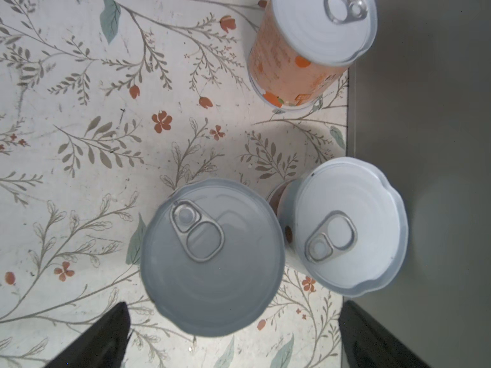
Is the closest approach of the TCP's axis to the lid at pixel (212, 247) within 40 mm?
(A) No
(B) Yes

B

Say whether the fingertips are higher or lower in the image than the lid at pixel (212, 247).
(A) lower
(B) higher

A

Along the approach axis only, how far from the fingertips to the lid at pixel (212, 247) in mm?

28 mm

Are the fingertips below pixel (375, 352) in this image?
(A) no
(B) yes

A

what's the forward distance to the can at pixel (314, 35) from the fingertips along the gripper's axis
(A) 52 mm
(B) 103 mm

B

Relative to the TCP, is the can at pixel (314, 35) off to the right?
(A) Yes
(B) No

A

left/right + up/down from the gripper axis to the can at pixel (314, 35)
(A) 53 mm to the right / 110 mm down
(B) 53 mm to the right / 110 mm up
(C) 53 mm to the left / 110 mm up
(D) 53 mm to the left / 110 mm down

B

